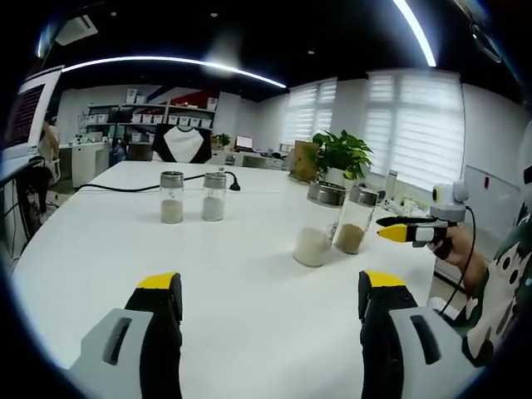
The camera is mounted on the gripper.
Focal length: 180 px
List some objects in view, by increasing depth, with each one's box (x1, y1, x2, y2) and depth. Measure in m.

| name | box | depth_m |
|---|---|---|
| glass jar | [293, 182, 346, 267] | 0.225 |
| glass jar | [160, 171, 184, 224] | 0.260 |
| glass jar | [335, 185, 378, 254] | 0.273 |
| glass jar | [202, 172, 226, 221] | 0.311 |
| green potted plant | [313, 130, 372, 185] | 0.870 |
| computer monitor | [235, 136, 253, 150] | 3.295 |
| white window blind | [281, 78, 337, 145] | 3.352 |
| white storage bin | [131, 133, 142, 143] | 3.403 |
| white storage bin | [141, 115, 152, 124] | 3.432 |
| white storage bin | [168, 116, 179, 125] | 3.794 |
| white storage bin | [179, 116, 190, 126] | 3.951 |
| white storage bin | [200, 119, 212, 129] | 4.296 |

